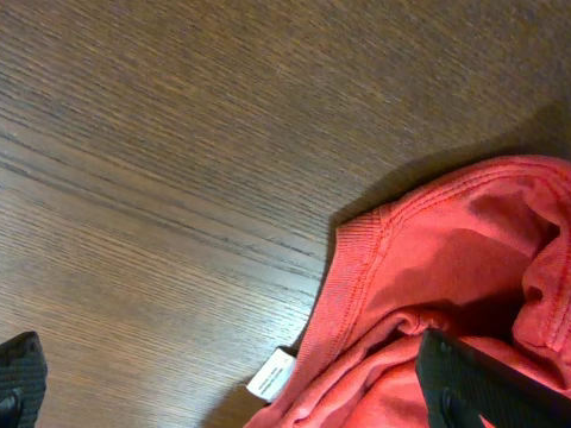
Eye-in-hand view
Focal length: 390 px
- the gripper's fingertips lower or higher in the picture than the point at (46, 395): higher
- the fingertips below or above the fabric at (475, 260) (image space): below
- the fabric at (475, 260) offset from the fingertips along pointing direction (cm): 8
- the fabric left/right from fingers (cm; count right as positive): 11
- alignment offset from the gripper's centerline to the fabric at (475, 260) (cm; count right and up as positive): 11, -3
